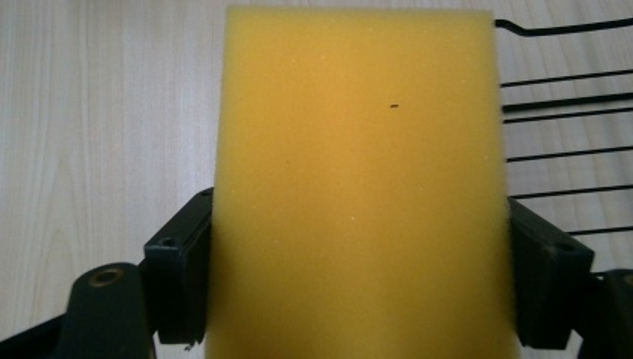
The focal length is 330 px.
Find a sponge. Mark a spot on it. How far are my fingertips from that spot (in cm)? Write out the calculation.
Where the fingertips would meet: at (341, 198), depth: about 11.2 cm
Sponge: at (362, 250), depth: about 7.0 cm
Forward = object depth - fingertip depth = 7.0 - 11.2 = -4.2 cm
Right of the fingertips: about 0.1 cm
Down from the fingertips: about 0.9 cm
Distance = sqrt(forward^2 + right^2 + down^2) = sqrt((-4.2)^2 + 0.1^2 + 0.9^2) = 4.3 cm
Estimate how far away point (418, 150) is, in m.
0.072
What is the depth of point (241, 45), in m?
0.075
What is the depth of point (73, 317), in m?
0.052
